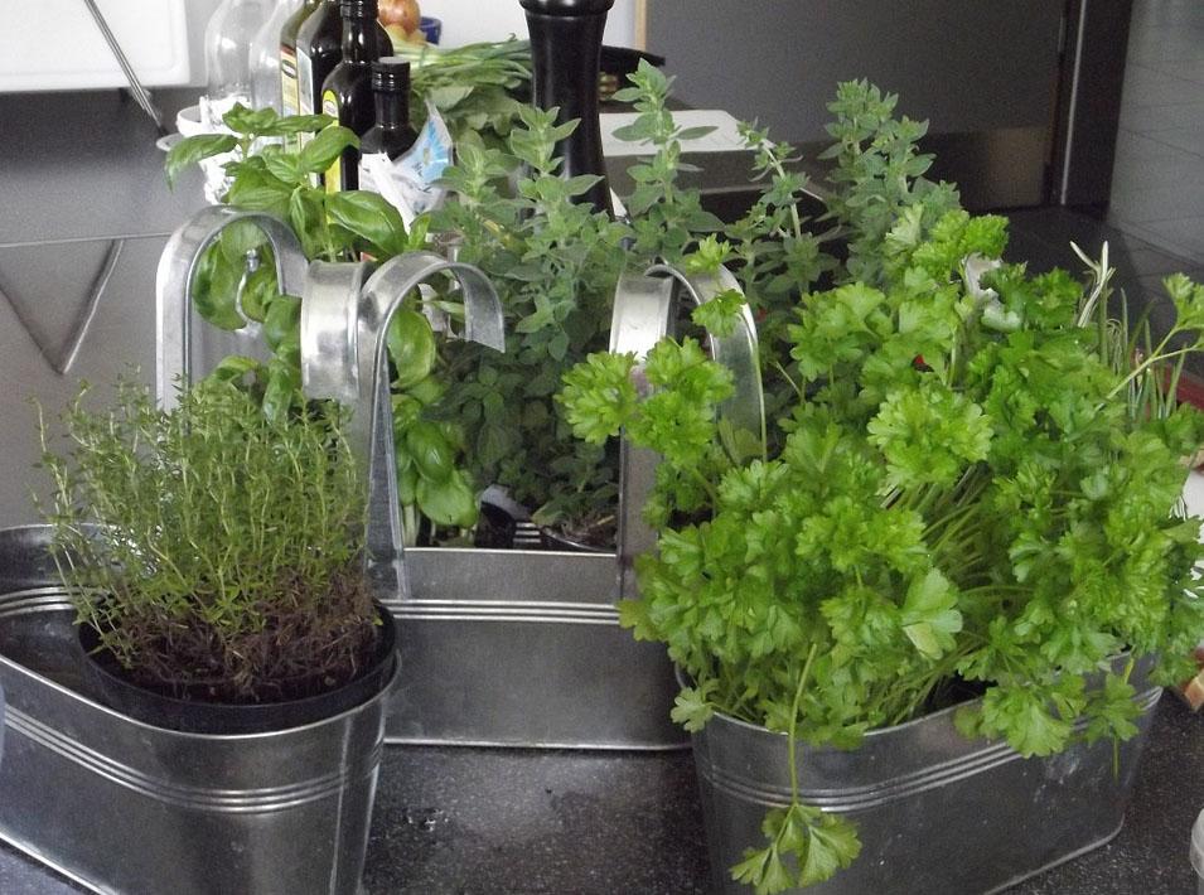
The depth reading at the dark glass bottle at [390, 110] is 64 inches.
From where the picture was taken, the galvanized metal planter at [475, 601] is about 47 inches away.
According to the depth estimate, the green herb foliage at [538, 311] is 47 inches from the camera.
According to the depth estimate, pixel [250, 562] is 41 inches from the camera.
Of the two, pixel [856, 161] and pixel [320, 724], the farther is pixel [856, 161].
